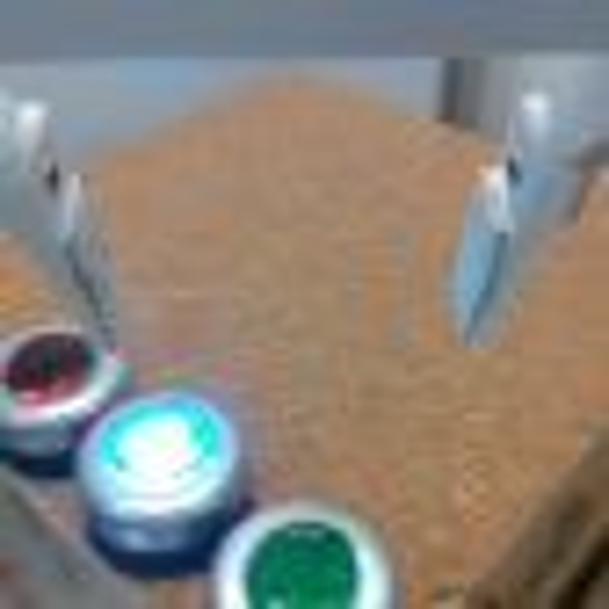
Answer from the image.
What is the depth value of the red button @ x=47, y=373 (cm)? Number only.
34.5
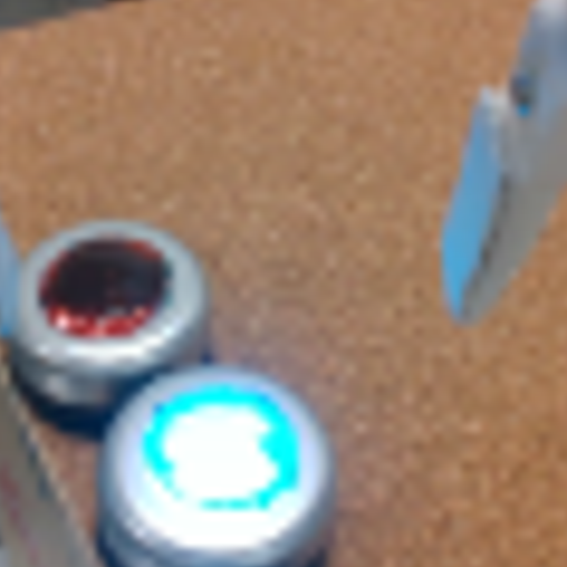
What is the depth value of the red button @ x=110, y=312 (cm)? Number only.
32.2
